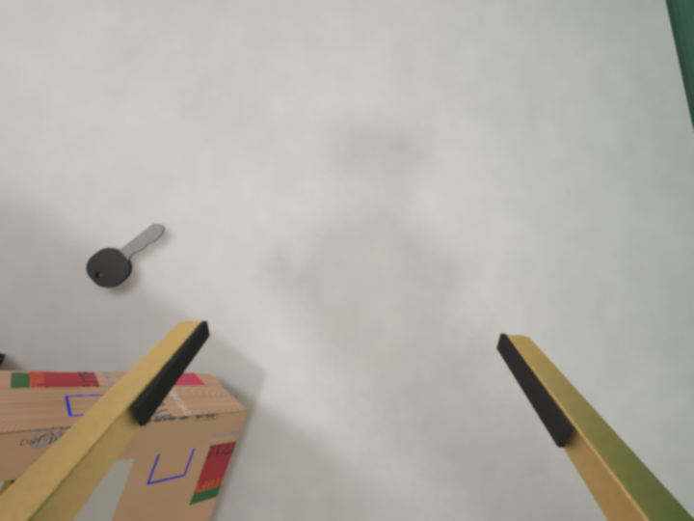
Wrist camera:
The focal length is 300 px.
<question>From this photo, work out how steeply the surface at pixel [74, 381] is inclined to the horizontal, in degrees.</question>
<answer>90</answer>
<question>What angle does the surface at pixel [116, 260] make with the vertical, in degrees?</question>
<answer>90</answer>
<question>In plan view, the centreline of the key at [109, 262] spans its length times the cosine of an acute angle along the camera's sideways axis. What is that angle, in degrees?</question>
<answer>42</answer>
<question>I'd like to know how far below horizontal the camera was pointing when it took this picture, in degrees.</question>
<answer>83</answer>
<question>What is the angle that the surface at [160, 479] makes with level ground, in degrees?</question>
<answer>43</answer>
